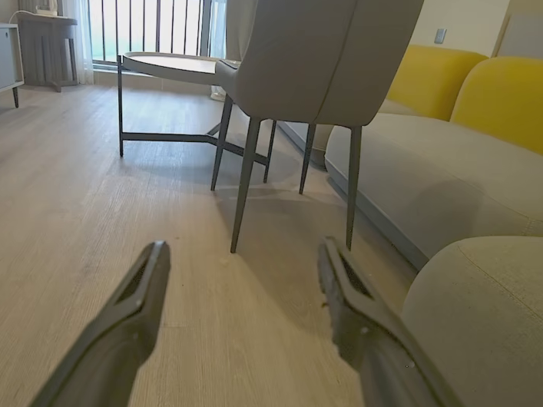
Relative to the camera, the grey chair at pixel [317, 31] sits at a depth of 89 centimetres.
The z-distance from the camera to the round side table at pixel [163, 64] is 144 centimetres.
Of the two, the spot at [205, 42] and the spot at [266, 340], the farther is the spot at [205, 42].
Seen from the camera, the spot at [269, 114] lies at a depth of 101 centimetres.
